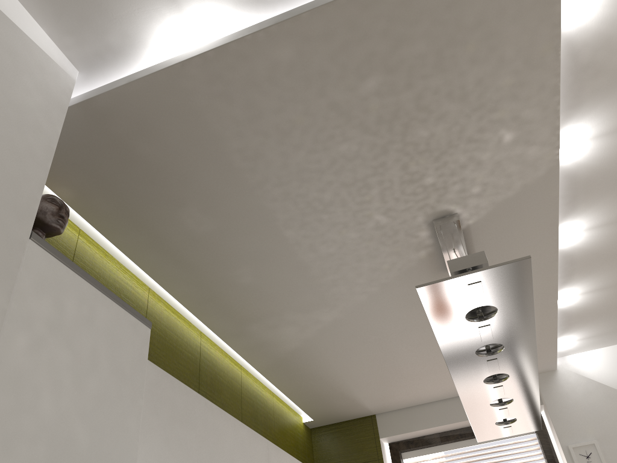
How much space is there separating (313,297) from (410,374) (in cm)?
131

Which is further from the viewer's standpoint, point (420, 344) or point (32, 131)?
point (420, 344)

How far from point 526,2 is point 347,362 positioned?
2.45 meters

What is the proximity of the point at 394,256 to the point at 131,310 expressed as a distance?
53.5 inches

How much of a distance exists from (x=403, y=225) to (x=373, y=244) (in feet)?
0.57

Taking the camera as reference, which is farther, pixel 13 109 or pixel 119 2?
pixel 119 2

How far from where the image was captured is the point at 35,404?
1194mm

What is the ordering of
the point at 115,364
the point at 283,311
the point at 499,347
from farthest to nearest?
the point at 283,311 → the point at 499,347 → the point at 115,364

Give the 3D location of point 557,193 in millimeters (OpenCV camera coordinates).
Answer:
(1090, -165, 2337)

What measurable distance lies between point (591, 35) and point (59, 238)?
83.1 inches

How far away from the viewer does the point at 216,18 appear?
1.66 m

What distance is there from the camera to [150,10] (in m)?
1.62

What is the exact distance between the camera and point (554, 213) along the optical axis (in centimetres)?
244

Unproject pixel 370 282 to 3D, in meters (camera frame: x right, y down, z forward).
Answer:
(0.32, 0.26, 2.76)

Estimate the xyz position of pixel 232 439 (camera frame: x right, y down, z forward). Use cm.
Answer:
(-33, 91, 233)

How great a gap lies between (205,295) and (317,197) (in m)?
0.88

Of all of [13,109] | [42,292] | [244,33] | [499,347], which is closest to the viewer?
[42,292]

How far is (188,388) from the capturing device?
210 centimetres

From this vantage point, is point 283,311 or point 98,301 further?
point 283,311

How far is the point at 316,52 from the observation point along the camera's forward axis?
1.68 m

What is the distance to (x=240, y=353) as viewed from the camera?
10.6 ft

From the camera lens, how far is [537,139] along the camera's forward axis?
207 centimetres

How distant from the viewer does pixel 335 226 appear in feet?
7.79
